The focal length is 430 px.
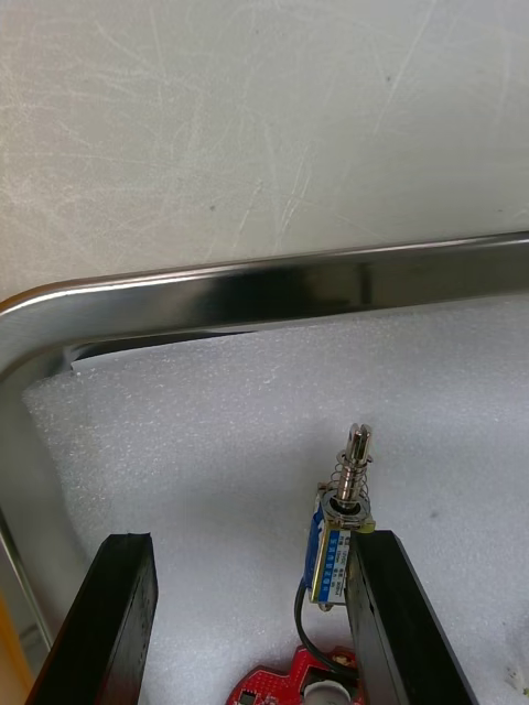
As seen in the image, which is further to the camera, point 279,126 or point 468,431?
point 468,431

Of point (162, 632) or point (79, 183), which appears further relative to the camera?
point (162, 632)

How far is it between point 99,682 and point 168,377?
64 mm

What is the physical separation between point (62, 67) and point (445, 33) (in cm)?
8.5

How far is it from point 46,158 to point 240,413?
0.257ft

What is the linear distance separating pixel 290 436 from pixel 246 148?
0.076 m

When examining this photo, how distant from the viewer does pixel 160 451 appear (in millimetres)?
120

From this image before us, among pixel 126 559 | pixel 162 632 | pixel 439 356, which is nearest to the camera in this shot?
pixel 126 559

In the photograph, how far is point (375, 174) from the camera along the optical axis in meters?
0.103

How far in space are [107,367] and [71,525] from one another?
0.158ft

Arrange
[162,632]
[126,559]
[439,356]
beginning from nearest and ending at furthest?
[126,559], [439,356], [162,632]

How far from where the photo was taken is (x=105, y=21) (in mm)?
91

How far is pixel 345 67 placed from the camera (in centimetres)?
9.6

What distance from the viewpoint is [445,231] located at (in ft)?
0.356

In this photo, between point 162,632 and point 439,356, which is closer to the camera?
point 439,356

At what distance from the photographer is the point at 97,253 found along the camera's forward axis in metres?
0.106

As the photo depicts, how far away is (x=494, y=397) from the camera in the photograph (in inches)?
4.75

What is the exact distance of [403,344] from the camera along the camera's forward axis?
0.375ft

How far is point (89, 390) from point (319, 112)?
0.088 m

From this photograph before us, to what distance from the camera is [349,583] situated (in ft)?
0.337

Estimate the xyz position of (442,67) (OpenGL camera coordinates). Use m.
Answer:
(0.043, 0.062, -0.097)

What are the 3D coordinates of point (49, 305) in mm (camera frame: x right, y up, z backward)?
(-38, 7, -80)

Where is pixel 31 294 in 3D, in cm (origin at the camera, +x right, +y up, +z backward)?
(-4.1, 0.9, -8.0)
